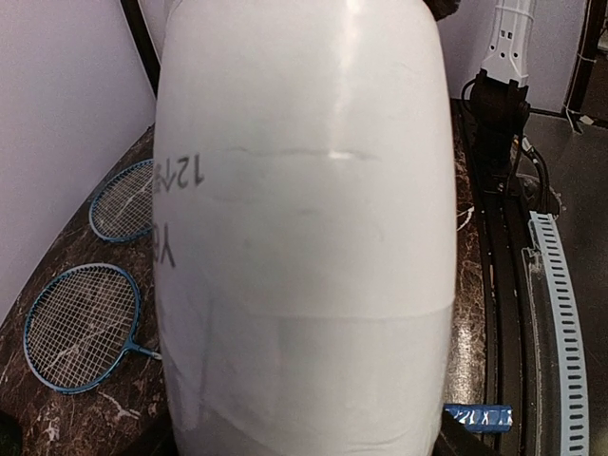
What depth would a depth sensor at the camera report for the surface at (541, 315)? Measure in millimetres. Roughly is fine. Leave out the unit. 283
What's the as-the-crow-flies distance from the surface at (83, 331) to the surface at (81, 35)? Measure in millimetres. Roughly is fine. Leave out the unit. 603
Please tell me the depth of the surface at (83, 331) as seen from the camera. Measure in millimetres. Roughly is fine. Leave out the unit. 364
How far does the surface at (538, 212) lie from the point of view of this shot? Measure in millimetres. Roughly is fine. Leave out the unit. 382
